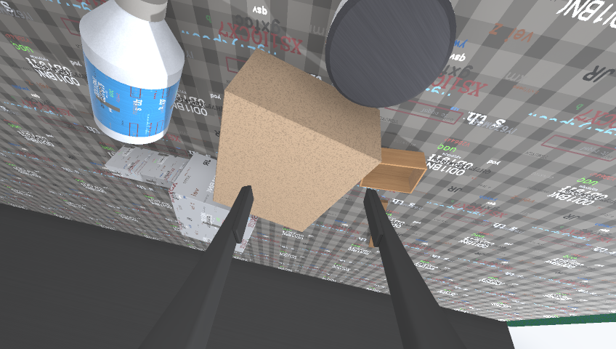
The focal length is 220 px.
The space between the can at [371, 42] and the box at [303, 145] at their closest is 12mm.
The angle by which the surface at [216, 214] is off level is 0 deg.
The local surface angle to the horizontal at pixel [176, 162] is 90 deg.
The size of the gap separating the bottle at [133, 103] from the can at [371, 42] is 115mm.
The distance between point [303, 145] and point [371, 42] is 85mm.
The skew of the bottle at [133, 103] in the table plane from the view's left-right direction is 53 deg.
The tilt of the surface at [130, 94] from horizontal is 24 deg.
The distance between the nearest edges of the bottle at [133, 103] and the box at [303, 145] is 53mm.
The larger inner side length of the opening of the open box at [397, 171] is 61mm.
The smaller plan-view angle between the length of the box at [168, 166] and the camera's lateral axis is 9 deg.
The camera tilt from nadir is 52 deg.
